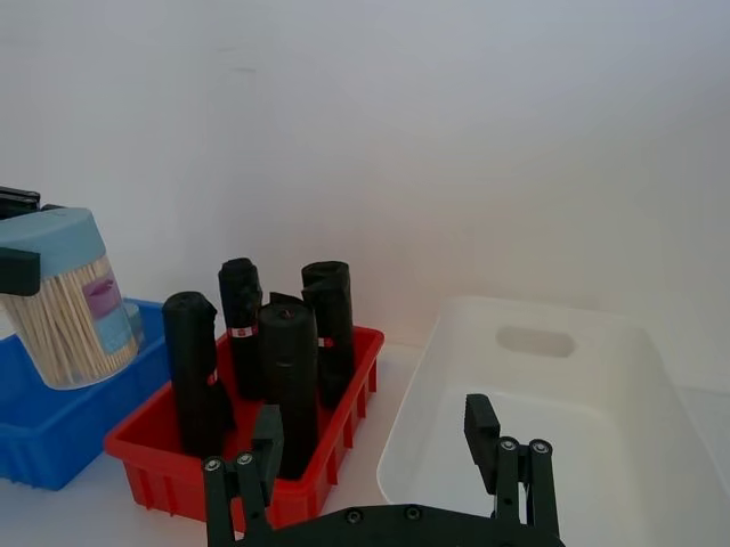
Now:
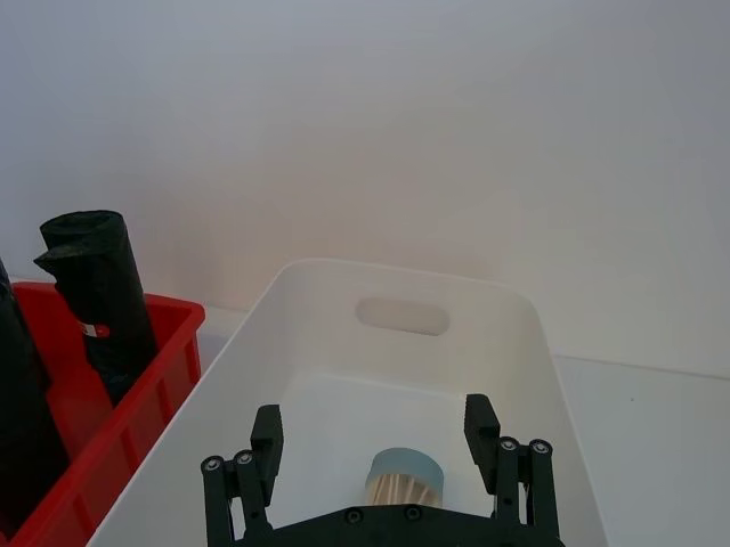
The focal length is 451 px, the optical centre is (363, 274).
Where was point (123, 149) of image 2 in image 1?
[318, 222]
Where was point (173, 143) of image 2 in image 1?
[356, 217]
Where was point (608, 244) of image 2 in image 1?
[706, 287]
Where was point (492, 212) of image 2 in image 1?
[603, 263]
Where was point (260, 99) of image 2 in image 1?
[423, 185]
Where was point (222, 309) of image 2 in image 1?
hidden
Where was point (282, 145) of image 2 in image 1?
[437, 216]
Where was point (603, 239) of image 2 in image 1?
[702, 284]
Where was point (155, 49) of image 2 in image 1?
[351, 155]
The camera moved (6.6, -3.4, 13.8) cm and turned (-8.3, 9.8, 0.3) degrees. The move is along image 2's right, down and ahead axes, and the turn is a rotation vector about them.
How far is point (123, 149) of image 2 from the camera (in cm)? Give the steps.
In image 1: (318, 222)
Lens distortion: small
Corrected for the turn = (318, 222) rotated by (8.3, -9.8, -0.3) degrees = (235, 152)
Disparity in x = 235 − 123 = 112 px
Pixels from centre = 235 − 363 = -128 px
Depth = (focal length × move right − pixels from centre × move ahead) ÷ disparity = (451 × 6.6 − (-128) × 13.8) ÷ 112 = (2976.6 − (-1766.4)) ÷ 112 = 4743 ÷ 112 = 42.3 cm
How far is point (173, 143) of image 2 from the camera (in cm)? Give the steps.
In image 1: (356, 217)
Lens distortion: small
Corrected for the turn = (356, 217) rotated by (8.3, -9.8, -0.3) degrees = (276, 147)
Disparity in x = 276 − 173 = 103 px
Pixels from centre = 276 − 363 = -87 px
Depth = (focal length × move right − pixels from centre × move ahead) ÷ disparity = (451 × 6.6 − (-87) × 13.8) ÷ 103 = (2976.6 − (-1200.6)) ÷ 103 = 4177.2 ÷ 103 = 40.6 cm
